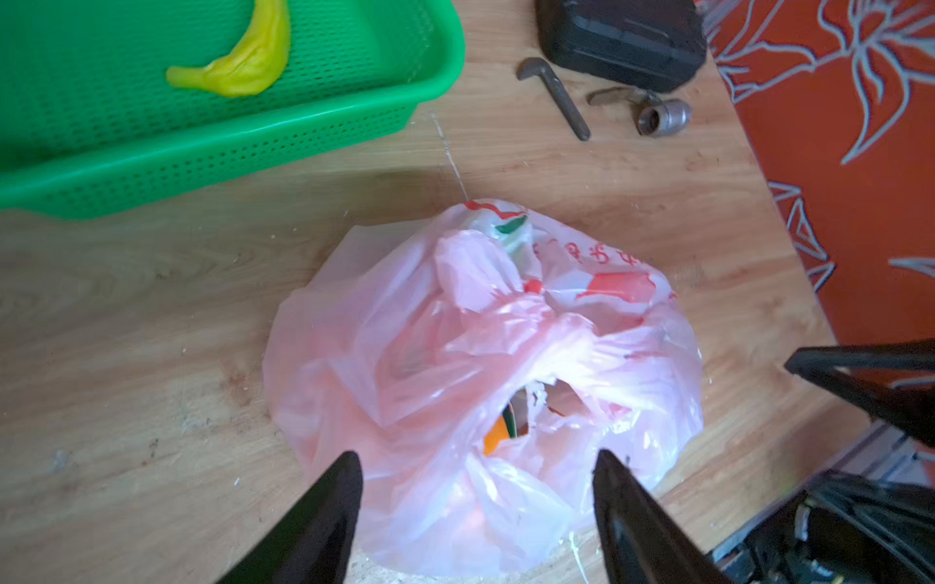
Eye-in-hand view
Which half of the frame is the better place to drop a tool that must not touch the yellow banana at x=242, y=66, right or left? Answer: Right
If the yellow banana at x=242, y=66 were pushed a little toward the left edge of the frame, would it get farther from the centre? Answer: Yes
